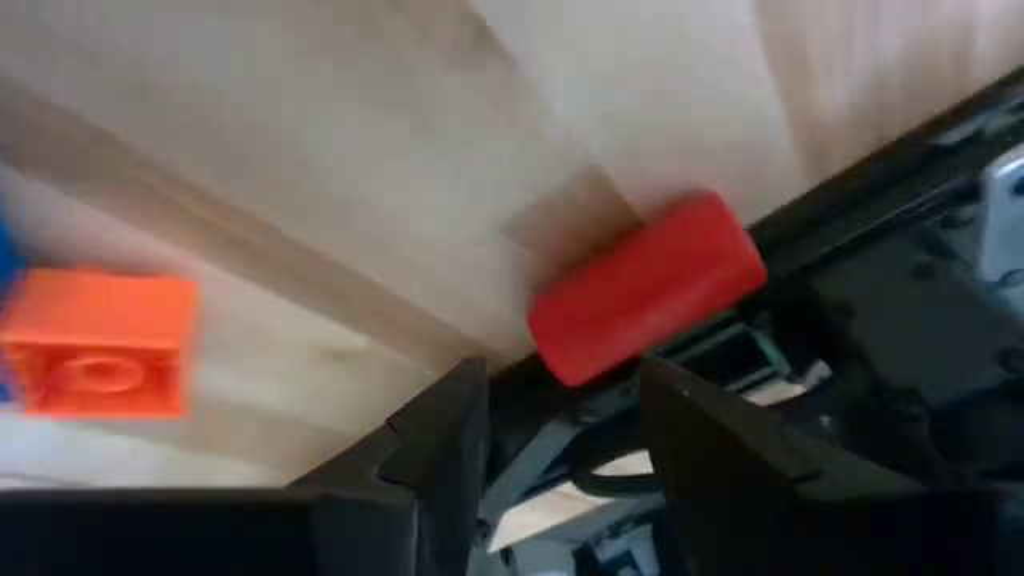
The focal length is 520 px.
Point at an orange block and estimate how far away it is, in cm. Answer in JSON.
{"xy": [96, 344], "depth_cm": 10.8}
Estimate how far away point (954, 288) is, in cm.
12.9
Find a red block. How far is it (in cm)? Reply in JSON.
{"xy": [640, 288], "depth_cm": 13.8}
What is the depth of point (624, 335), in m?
0.141
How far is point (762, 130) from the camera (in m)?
0.132
